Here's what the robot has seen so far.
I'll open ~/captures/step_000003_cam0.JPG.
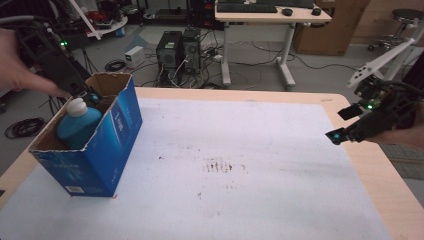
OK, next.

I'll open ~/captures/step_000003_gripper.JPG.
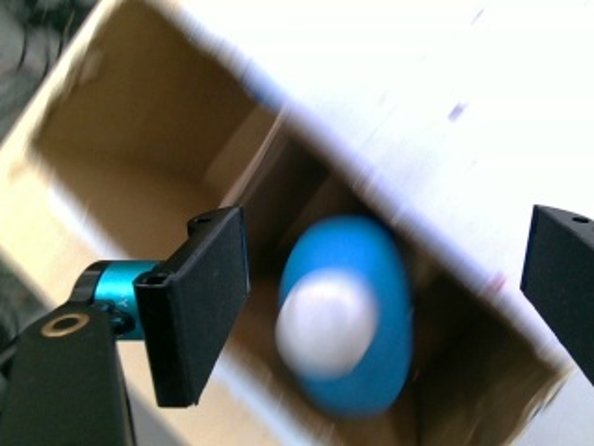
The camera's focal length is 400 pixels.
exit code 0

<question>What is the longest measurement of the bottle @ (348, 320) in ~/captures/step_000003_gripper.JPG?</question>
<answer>8.6 centimeters</answer>
